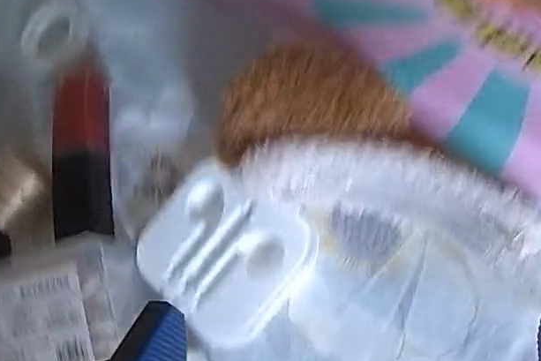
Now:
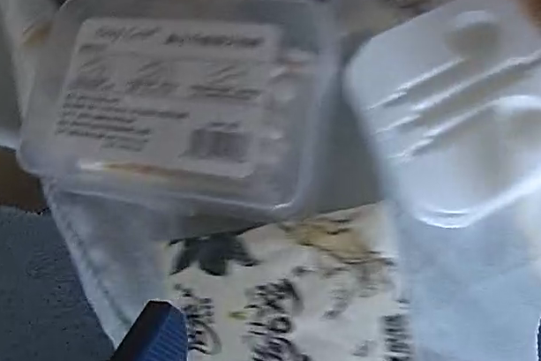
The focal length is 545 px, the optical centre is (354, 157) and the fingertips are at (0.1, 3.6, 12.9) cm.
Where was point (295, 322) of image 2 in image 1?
out of view
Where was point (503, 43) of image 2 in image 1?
[226, 201]
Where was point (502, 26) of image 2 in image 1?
[221, 188]
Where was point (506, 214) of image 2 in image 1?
[280, 317]
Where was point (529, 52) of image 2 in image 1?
[244, 202]
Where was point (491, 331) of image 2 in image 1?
out of view
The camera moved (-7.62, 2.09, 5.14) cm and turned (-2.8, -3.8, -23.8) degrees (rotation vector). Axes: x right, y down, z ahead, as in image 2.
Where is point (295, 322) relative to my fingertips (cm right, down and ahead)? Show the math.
Same point in image 1: out of view, so can't triangulate
Estimated depth ≈ 12.9 cm
Right of the camera ≈ -1.4 cm
Down from the camera ≈ 4.1 cm
From the fingertips = (right, down, depth) − fingertips = (-1.4, 4.1, 12.9) − (0.1, 3.6, 12.9) = (-1.5, 0.5, 0.0) cm
Between the fingers? yes
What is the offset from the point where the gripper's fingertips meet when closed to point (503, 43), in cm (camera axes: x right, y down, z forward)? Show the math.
Same point in image 1: (226, 201)
Lens distortion: small
Without the rotation = (226, 201) rotated by (2.8, 3.8, 23.8) degrees = (261, 127)
Disparity in x = 261 − 503 = -242 px
Pixels from centre = 261 − 354 = -93 px
Depth = (focal length × move right − pixels from centre × move ahead) ÷ disparity = (545 × (-7.62) − (-93) × 5.14) ÷ (-242) = (-4152.9 − (-478.02)) ÷ (-242) = -3674.88 ÷ (-242) = 15.2 cm
Right of the camera ≈ 4.3 cm
Down from the camera ≈ -3.3 cm
From the fingertips = (right, down, depth) − fingertips = (4.3, -3.3, 15.2) − (0.1, 3.6, 12.9) = (4.2, -6.9, 2.3) cm
Between the fingers? no
